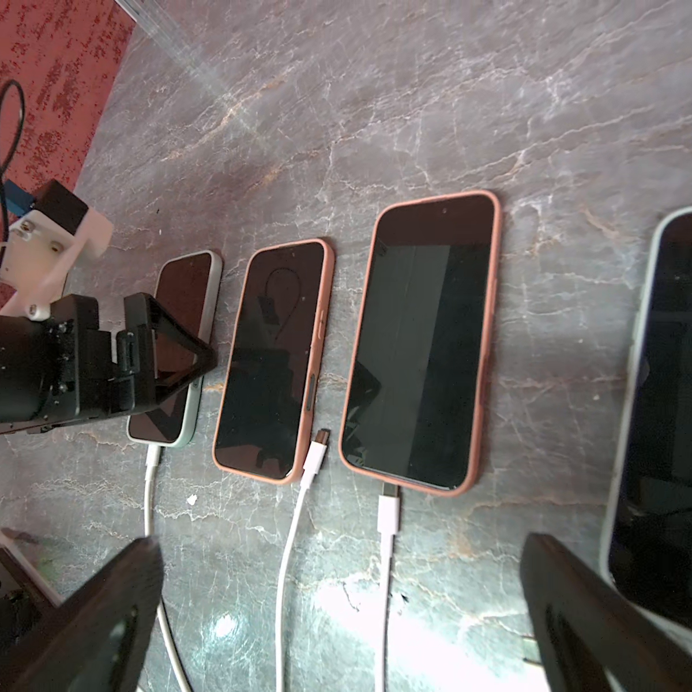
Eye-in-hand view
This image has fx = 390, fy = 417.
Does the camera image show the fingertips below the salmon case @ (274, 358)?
yes
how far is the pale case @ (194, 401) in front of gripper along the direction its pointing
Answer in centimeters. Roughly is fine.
19cm
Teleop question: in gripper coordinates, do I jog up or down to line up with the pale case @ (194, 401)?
down
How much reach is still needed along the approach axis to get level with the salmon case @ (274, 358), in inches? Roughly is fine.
7in
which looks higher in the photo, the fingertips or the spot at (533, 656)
the fingertips
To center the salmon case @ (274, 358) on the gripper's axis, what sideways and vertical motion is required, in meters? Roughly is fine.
left 0.04m and down 0.04m
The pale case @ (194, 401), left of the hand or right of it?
left
